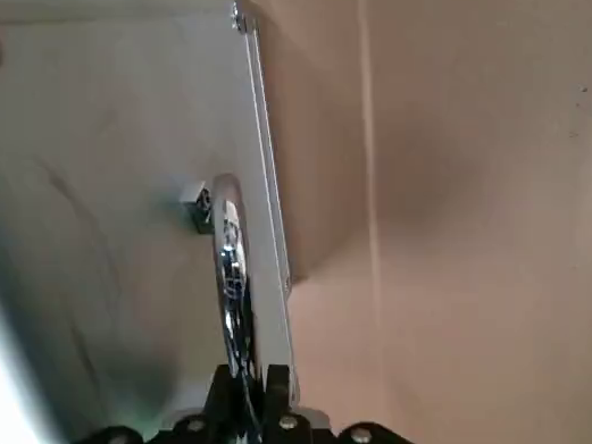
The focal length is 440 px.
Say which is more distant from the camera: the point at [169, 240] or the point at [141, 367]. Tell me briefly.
Looks like the point at [169, 240].
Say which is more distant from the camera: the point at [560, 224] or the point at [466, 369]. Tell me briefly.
Looks like the point at [466, 369].
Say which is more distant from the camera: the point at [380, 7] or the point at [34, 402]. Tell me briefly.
Looks like the point at [380, 7].
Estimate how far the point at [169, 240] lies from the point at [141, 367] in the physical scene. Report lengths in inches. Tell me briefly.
My estimate is 1.9 inches.
